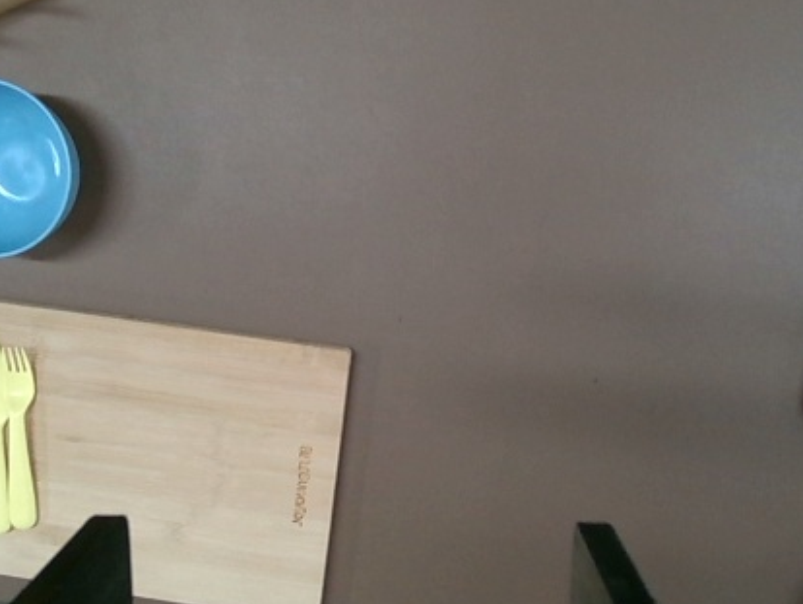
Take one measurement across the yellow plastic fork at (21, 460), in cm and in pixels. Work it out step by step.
Actual size ≈ 15.4 cm
Edges: (18, 348), (24, 528)
Size in the image = √((24 - 18)² + (528 - 348)²) = 180 px
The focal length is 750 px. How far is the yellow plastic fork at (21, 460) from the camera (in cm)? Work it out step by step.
Depth = focal length × actual size / size in the image = 750 × 15.4 / 180 = 64.2 cm
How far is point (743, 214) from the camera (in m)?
0.597
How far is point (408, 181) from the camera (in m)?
0.605
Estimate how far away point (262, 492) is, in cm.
62.5
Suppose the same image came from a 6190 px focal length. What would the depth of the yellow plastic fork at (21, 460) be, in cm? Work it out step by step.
Depth = focal length × actual size / size in the image = 6190 × 15.4 / 180 = 529.6 cm
